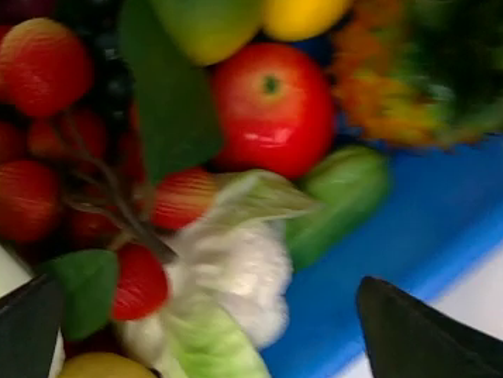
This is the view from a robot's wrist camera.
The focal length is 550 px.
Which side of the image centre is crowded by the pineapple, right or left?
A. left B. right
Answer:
B
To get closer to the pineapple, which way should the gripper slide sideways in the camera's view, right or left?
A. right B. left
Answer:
A
